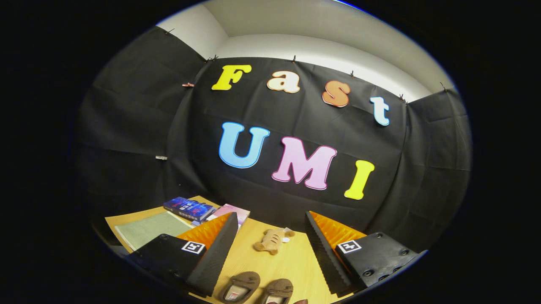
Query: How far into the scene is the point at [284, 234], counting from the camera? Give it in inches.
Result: That's 24.3 in.
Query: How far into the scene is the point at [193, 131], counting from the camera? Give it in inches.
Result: That's 38.8 in.
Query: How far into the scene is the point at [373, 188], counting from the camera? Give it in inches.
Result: That's 30.3 in.
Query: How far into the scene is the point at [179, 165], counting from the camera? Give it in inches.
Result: That's 38.7 in.
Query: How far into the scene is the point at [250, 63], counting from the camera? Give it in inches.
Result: That's 35.7 in.
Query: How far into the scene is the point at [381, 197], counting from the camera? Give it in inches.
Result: That's 29.8 in.
